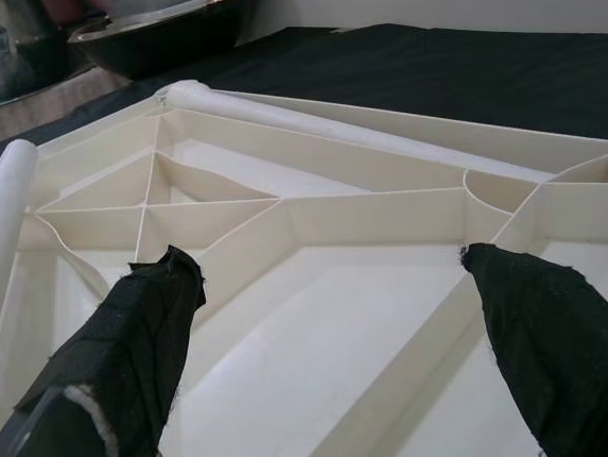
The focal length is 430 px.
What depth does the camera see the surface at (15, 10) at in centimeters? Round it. 89 cm
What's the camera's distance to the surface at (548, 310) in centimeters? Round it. 7 cm
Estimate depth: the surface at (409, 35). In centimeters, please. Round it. 62 cm
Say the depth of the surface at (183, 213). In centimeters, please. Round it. 25 cm
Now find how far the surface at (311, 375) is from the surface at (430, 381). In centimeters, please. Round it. 4 cm
